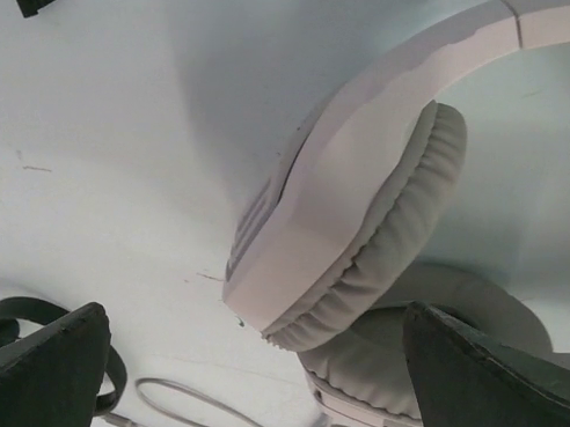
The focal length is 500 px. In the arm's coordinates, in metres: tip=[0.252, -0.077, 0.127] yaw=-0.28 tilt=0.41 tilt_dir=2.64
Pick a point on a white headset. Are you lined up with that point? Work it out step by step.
White headset: at (340, 218)
Going straight down, the gripper lands at: (284, 257)
Offset right in the image ≈ 0.015 m
Offset up in the image ≈ 0.017 m
Image right, in the arm's axes = (cos(yaw), sin(yaw)) = (cos(-0.28), sin(-0.28)) = (0.961, -0.276)
Image up, in the arm's axes = (-sin(yaw), cos(yaw)) = (0.276, 0.961)
Move = offset right × image right + offset up × image up = 0.015 × (0.961, -0.276) + 0.017 × (0.276, 0.961) = (0.019, 0.012) m
New position = tip + move = (0.252, -0.077) + (0.019, 0.012) = (0.271, -0.065) m
Distance to move = √(0.019² + 0.012²) = 0.022 m
Lined up (within 0.02 m)? 0.022 ≥ 0.02, so no
